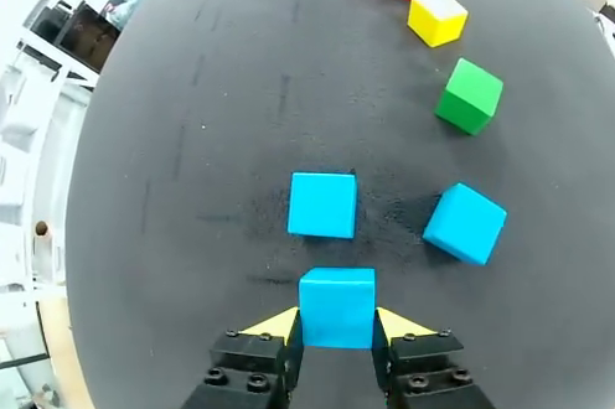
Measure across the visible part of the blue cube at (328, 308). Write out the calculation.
Real size: about 3.0 cm
Endpoints: (299, 308), (375, 308)
Apparent size = 375 - 299 = 76 px
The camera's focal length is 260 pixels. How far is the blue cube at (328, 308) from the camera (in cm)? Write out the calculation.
Depth = focal length * real size / apparent size = 260 * 3.0 / 76 = 10.3 cm
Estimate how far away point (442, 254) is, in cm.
14.4
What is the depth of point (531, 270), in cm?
13.4
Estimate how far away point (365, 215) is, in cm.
15.2
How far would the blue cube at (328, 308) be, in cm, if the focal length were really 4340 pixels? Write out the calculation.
Depth = focal length * real size / apparent size = 4340 * 3.0 / 76 = 171.3 cm
